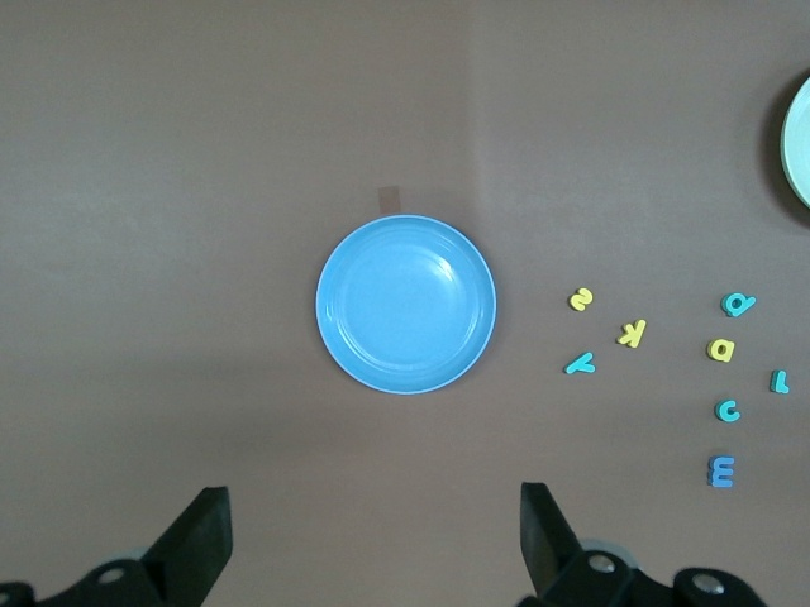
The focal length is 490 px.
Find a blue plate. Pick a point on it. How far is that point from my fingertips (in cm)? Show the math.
Where the fingertips would meet: pixel (378, 494), depth ≈ 16.4 cm
Blue plate: pixel (406, 287), depth ≈ 55.5 cm
Ahead = object depth - fingertip depth = 55.5 - 16.4 = 39.1 cm
Right of the fingertips ≈ 0.8 cm
Down from the fingertips ≈ -8.6 cm
Distance = √(ahead² + right² + down²) = √(39.1² + 0.8² + (-8.6)²) = 40.0 cm
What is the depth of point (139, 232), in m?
0.558
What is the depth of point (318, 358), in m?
0.568
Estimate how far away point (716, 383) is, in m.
0.568
